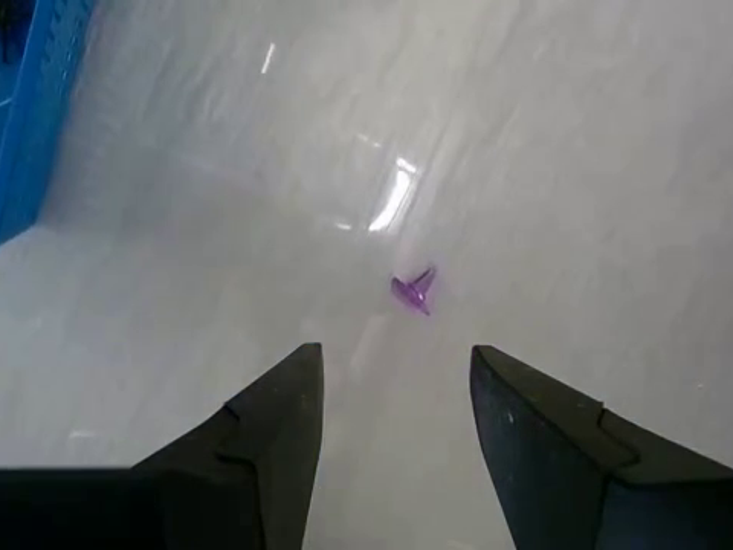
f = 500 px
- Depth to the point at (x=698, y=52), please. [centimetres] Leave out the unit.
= 25.2
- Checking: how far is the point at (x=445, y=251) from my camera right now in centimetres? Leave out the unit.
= 23.9
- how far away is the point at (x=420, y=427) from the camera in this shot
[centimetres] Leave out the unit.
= 24.6
